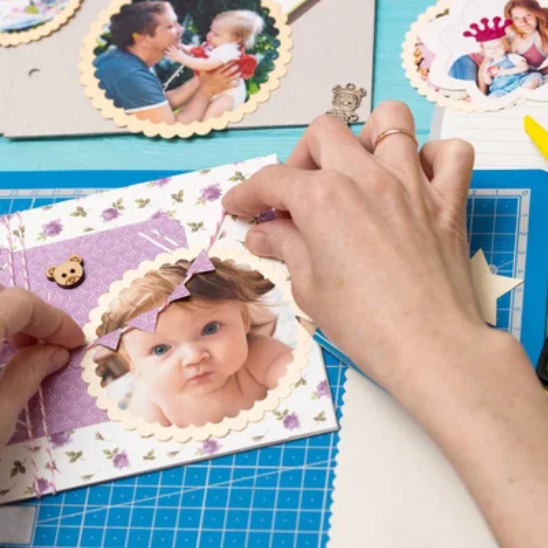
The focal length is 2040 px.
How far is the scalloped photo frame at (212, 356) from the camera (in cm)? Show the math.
Edges: (102, 389), (274, 281)
Real span ≈ 9.2 cm
Span in the image = √((274 - 102)² + (389 - 281)²) = 203 px
Depth = focal length · real span / span in the image = 2040 · 9.2 / 203 = 92.5 cm
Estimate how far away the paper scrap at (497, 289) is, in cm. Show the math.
Edges: (473, 254), (518, 286)
Real span ≈ 2.5 cm
Span in the image = √((518 - 473)² + (286 - 254)²) = 55 px
Depth = focal length · real span / span in the image = 2040 · 2.5 / 55 = 92.7 cm
